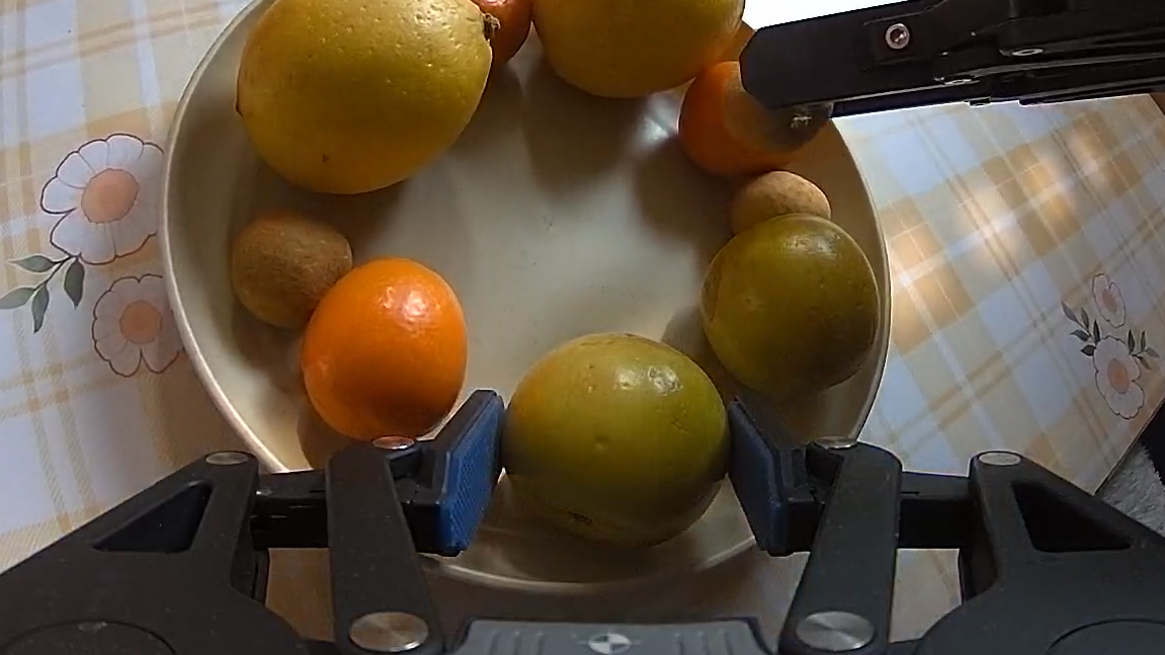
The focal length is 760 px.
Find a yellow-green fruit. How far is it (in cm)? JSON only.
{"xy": [616, 423], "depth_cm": 12.8}
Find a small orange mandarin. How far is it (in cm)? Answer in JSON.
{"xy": [386, 337], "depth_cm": 14.6}
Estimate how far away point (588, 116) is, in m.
0.229
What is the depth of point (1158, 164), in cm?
37.7
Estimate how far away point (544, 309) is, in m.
0.194
